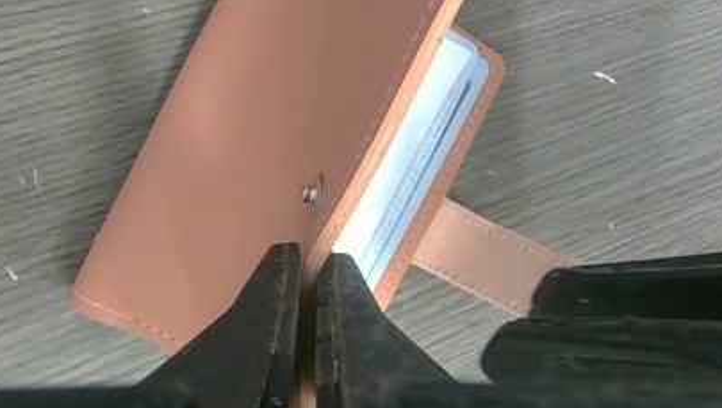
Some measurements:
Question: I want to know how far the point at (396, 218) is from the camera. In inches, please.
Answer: around 7.9 inches

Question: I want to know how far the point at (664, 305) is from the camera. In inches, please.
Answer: around 6.6 inches

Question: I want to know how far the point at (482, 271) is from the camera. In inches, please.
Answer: around 8.8 inches

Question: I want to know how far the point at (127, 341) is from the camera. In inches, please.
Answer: around 7.5 inches

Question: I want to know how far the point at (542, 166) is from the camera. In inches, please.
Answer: around 9.5 inches

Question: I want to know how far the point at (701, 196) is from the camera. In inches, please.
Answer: around 11.1 inches

